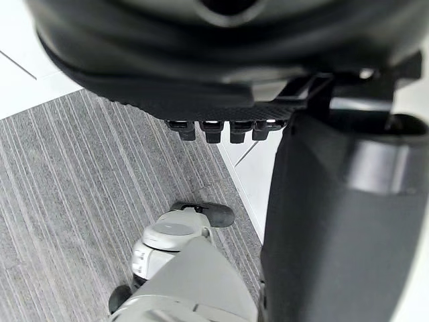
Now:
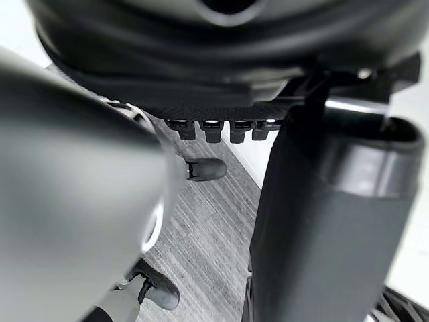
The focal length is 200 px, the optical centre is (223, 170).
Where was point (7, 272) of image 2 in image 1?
out of view
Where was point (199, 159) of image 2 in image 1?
[210, 204]
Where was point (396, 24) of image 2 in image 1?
on the gripper
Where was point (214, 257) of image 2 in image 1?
hidden
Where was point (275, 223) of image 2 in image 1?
on the gripper
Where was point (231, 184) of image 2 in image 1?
[235, 234]
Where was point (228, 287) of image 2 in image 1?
out of view
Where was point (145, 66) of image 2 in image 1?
on the gripper
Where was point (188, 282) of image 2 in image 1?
out of view
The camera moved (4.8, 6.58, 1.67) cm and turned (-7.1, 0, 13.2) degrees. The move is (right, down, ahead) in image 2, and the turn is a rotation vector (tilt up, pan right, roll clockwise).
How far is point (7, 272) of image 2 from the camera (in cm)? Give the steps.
Match in image 1: out of view, so can't triangulate
Depth by eye ~ 5.4 cm
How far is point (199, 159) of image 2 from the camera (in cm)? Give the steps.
Match in image 1: (210, 204)
Lens distortion: small
Corrected for the turn = (210, 204) rotated by (7.1, 0, -13.2) degrees = (215, 181)
Disparity in y = 181 - 159 = 22 px
Pixels from centre = 181 - 170 = 11 px
Depth = (focal length * move down - pixels from centre * move ahead) / disparity = (200 * 6.58 - 11 * 1.67) / 22 = (1316 - 18.37) / 22 = 1297.63 / 22 = 59.0 cm
